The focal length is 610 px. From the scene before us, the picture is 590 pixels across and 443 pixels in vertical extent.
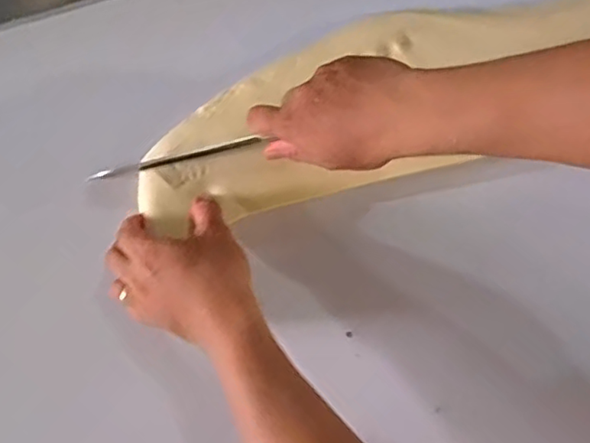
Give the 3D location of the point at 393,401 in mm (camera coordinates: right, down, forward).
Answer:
(78, 144, 514)

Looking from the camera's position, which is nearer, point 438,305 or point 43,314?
point 438,305

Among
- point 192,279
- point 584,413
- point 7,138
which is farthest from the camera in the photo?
point 7,138

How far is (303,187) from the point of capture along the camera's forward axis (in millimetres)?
534

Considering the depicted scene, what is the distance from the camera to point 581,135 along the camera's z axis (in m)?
0.37

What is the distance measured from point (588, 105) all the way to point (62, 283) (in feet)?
2.21

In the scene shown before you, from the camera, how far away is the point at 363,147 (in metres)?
0.43

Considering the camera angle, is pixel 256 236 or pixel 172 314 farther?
pixel 256 236

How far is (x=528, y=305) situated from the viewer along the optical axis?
0.54 metres

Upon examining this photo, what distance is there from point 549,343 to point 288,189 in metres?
0.25

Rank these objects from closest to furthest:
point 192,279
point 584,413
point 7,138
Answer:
point 192,279 → point 584,413 → point 7,138

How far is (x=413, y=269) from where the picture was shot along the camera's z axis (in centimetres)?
54.2

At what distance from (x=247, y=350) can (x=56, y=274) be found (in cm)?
48.9

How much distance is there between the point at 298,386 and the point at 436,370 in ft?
0.51

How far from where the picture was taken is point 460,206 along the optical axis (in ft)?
1.82

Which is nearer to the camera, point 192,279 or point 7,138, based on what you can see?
point 192,279

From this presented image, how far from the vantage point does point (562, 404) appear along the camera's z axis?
0.51 metres

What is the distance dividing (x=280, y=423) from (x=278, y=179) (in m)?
0.22

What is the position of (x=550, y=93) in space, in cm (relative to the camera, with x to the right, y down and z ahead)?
(14.8, -7.5, 36.5)

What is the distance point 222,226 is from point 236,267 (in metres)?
0.04

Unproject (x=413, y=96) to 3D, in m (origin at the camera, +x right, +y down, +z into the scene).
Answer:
(0.078, -0.084, 0.410)

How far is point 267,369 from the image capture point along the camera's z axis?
16.25 inches

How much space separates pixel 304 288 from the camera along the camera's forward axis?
530mm
